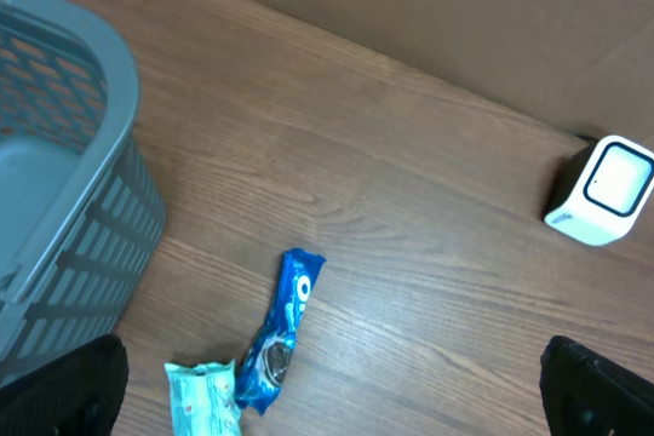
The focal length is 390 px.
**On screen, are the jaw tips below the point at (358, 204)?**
Yes.

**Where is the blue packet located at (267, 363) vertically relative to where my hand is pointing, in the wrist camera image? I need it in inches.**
Down: 10.2 inches.

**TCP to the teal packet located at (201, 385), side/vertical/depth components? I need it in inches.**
Left: 5.3 inches, then down: 10.5 inches, then forward: 8.7 inches.

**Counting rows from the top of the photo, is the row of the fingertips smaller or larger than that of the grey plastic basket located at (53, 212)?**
Larger.

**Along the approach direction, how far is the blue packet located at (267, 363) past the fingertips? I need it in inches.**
9.7 inches.

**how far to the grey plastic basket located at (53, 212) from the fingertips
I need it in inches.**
7.7 inches.

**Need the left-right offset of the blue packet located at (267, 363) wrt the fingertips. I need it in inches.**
Left: 2.7 inches.

